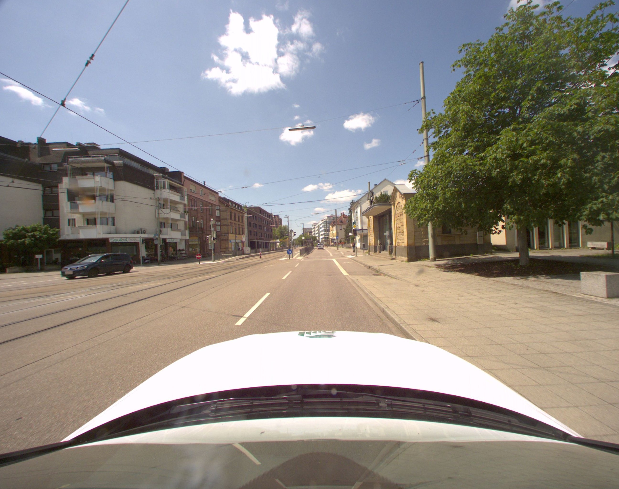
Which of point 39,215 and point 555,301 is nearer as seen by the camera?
point 555,301

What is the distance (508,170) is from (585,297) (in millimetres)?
4575

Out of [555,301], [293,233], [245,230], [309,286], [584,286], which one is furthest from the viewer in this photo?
[245,230]

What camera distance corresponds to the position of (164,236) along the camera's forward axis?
32192mm

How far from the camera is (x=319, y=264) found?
1883 cm

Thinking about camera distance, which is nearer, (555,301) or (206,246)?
(555,301)

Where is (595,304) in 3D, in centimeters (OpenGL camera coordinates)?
(555, -119, -456)

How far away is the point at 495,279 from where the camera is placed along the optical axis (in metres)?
7.70

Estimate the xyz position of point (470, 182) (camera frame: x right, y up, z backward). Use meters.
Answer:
(5.56, 2.13, -8.20)

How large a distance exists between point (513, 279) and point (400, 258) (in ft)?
30.0

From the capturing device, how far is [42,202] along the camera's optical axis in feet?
91.9

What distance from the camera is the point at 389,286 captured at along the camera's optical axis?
25.2ft

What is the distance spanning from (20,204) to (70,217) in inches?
166

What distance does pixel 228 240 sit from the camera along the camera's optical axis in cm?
5967

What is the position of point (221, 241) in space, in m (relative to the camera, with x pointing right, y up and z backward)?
(-23.85, 0.41, -59.82)

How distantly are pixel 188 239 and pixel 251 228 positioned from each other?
4220cm

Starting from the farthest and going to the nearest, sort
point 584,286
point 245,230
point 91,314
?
1. point 245,230
2. point 91,314
3. point 584,286

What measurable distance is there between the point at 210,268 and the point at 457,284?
17.8m

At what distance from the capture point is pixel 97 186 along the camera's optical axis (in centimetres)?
2597

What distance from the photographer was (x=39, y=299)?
834 cm

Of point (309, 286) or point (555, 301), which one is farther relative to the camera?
point (309, 286)

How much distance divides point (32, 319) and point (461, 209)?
42.3ft

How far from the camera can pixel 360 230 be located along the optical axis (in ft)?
129
